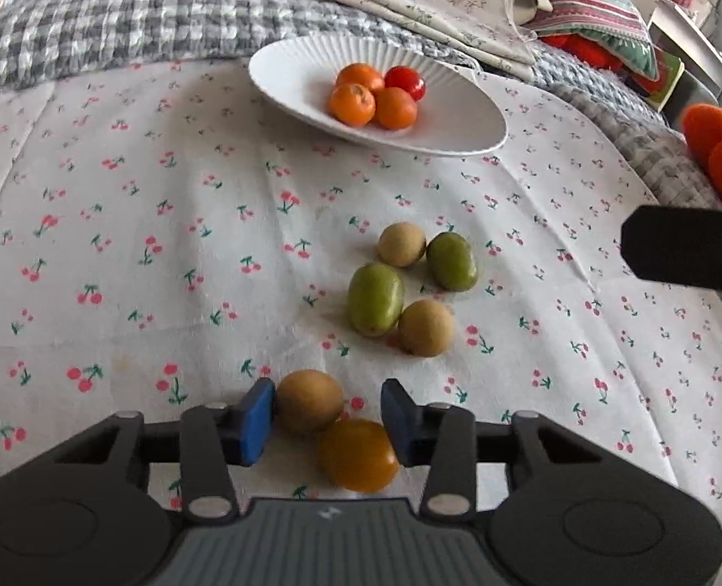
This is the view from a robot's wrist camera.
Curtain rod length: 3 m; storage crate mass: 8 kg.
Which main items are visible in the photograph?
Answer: Gripper, small fruits, white plate, printed cloth, checked fabric, cushion.
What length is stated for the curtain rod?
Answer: The stated length of the curtain rod is 3 m.
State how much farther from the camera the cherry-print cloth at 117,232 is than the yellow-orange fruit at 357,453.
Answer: about 5.8 centimeters
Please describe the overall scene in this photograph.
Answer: A dark gripper reaches over a white cloth with a small red and green print, on which several small round and oval fruits are resting. A white plate holding further small fruits stands towards the back. Checked fabric and a cushion are visible in the background.
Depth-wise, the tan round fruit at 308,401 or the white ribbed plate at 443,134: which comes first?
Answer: the tan round fruit
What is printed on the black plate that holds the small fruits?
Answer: The plate that holds the small fruits is white rather than black, and no print is visible on it.
